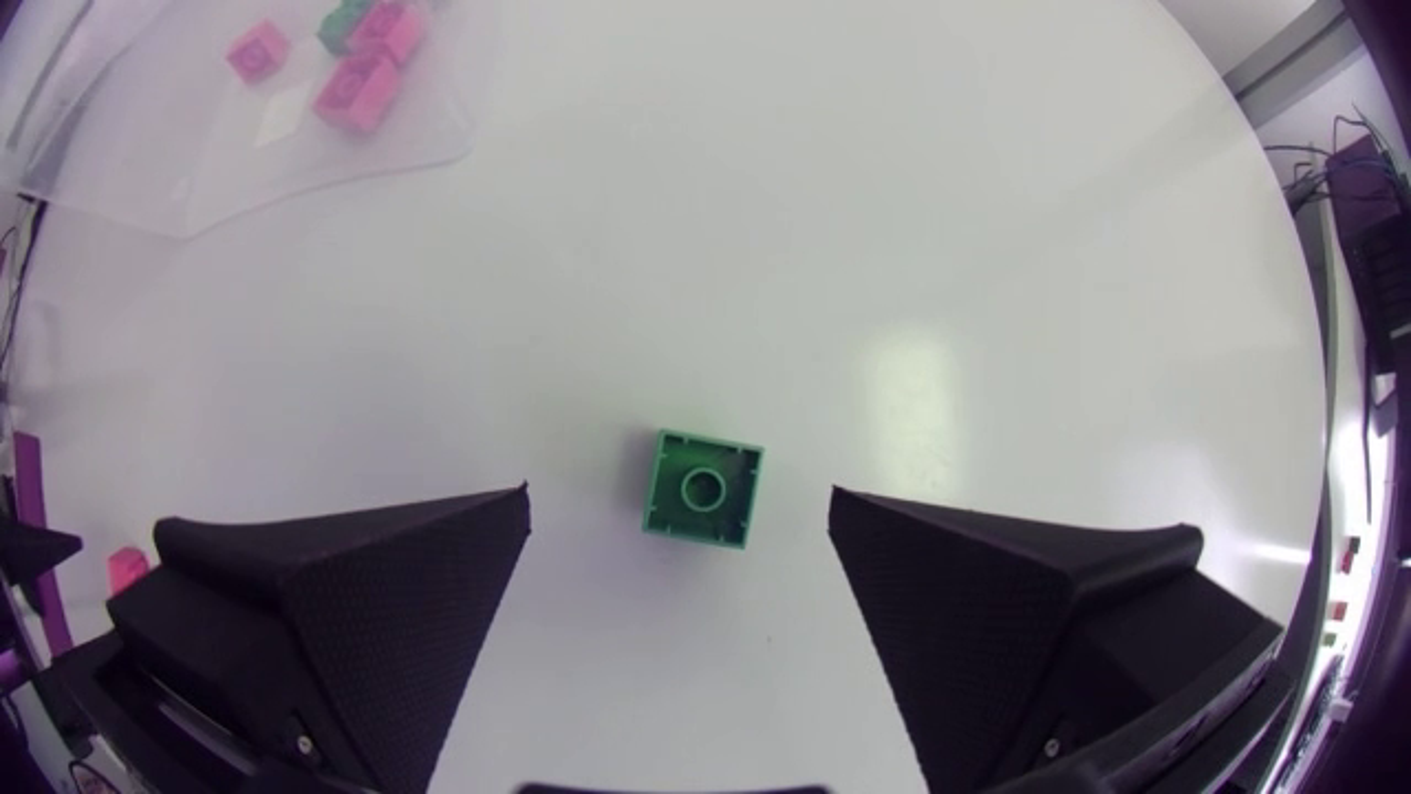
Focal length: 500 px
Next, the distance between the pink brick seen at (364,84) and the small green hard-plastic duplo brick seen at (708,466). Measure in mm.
Looks like 231 mm.

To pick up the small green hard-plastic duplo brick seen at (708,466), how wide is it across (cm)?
3.1 cm, roughly.

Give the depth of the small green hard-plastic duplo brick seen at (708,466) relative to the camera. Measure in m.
The depth is 0.151 m.

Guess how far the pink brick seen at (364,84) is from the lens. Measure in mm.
Estimated at 173 mm.

